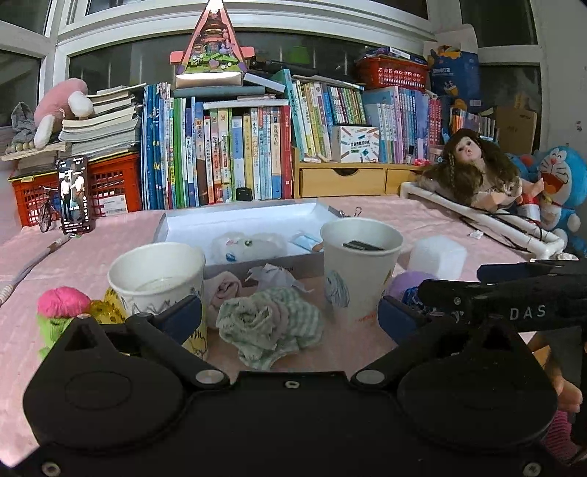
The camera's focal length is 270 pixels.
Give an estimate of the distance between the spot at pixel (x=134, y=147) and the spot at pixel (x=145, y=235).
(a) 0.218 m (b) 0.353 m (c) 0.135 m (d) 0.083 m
a
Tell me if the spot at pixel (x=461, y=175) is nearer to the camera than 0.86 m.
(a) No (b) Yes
b
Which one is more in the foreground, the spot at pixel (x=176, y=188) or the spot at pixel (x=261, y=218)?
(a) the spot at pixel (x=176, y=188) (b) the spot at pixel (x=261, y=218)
b
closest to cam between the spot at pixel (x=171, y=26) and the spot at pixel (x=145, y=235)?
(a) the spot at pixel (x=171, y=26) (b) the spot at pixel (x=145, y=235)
b
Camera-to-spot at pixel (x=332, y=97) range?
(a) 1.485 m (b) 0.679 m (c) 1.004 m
b
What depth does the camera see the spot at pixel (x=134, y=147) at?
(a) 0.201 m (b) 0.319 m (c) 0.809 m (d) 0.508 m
d
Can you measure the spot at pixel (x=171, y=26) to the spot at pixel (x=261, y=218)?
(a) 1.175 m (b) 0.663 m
b
